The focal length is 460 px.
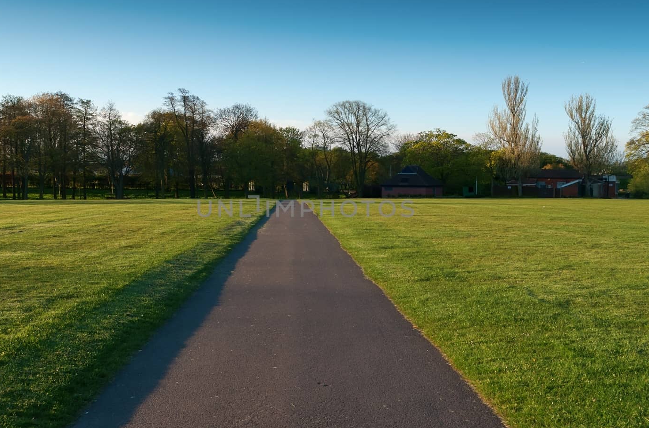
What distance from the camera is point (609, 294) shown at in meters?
8.14

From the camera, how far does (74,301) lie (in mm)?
7079

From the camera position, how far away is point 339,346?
551 centimetres

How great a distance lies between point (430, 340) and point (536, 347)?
1.18 metres

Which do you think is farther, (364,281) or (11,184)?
(11,184)

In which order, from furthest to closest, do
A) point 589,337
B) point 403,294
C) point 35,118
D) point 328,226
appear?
point 35,118, point 328,226, point 403,294, point 589,337

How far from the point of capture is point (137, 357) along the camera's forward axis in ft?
16.8

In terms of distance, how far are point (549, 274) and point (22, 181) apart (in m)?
73.2

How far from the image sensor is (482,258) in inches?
472

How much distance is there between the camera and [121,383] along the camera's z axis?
14.5 feet

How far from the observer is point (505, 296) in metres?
7.89

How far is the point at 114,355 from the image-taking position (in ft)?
16.7

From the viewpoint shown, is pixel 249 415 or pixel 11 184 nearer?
pixel 249 415

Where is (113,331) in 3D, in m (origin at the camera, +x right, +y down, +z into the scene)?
(-2.68, 1.50, 5.81)

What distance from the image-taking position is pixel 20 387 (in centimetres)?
409

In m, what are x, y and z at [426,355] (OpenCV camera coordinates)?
(1.13, 1.59, 5.28)

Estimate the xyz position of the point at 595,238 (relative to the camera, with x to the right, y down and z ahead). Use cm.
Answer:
(936, 84, 1650)

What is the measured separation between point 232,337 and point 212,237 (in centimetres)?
1110

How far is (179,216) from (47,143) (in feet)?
116

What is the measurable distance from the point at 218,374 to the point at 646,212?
3712 centimetres

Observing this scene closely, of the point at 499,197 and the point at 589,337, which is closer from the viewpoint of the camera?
the point at 589,337

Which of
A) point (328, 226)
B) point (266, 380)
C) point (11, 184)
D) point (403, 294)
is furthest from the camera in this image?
point (11, 184)

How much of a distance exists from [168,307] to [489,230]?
49.9 ft
